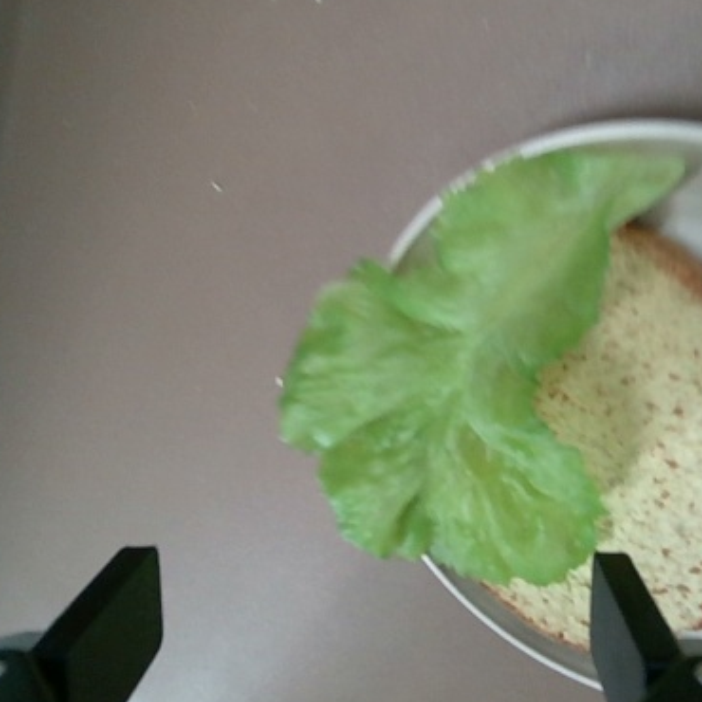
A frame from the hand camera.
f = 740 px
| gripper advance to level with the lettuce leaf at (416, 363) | 7.7 cm. |
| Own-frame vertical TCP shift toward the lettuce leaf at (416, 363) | Up. |
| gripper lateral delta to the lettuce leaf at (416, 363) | Right: 0.7 cm. |
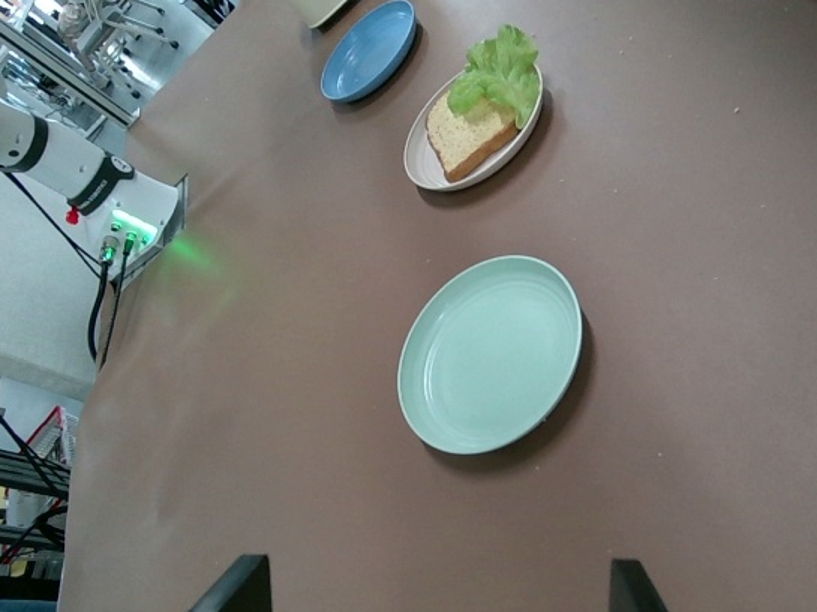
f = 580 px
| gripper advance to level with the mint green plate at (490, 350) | 39.7 cm. |
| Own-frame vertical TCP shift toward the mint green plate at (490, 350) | Up. |
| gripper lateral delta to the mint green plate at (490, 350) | Right: 2.2 cm. |
